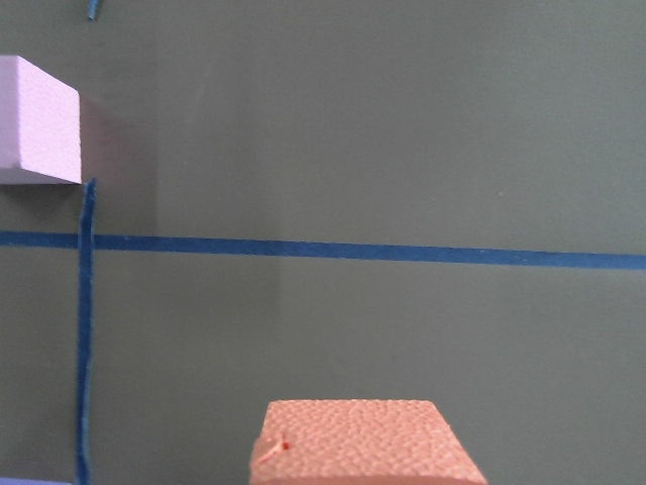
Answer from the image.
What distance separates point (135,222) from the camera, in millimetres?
approximately 308 millimetres
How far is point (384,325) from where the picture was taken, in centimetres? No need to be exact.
approximately 31 centimetres
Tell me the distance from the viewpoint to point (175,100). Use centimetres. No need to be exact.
approximately 31 centimetres
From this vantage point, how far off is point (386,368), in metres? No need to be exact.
approximately 0.31 metres
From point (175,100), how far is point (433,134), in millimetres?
approximately 171 millimetres
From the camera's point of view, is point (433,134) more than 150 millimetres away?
yep
